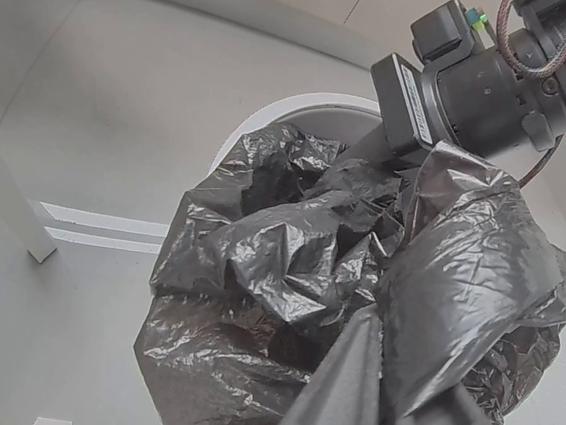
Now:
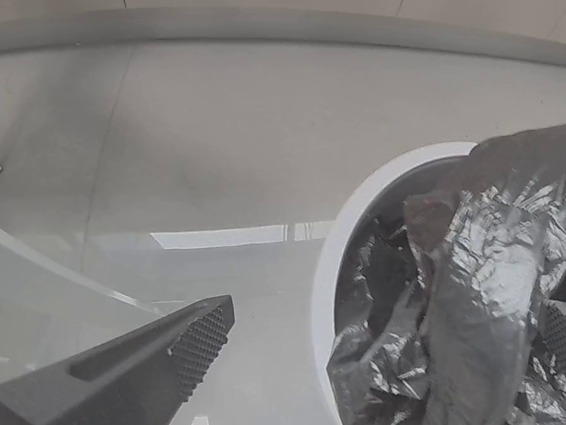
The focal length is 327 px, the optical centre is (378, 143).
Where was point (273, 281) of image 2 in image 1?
[165, 231]
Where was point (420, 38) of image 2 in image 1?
[358, 55]
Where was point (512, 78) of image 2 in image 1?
hidden
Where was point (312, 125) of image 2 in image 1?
[239, 100]
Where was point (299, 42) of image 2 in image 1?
[246, 28]
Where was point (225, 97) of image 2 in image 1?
[163, 53]
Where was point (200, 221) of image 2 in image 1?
[106, 156]
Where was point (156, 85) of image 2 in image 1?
[101, 24]
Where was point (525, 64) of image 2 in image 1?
hidden
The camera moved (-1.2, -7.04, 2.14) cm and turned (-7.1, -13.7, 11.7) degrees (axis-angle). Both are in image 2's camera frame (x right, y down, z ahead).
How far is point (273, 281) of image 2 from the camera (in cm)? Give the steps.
Same point in image 1: (165, 231)
Lens distortion: too large to triangulate
Depth ≈ 36.9 cm
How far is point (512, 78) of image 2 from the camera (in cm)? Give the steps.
Same point in image 1: hidden, so can't triangulate
Depth ≈ 75.7 cm
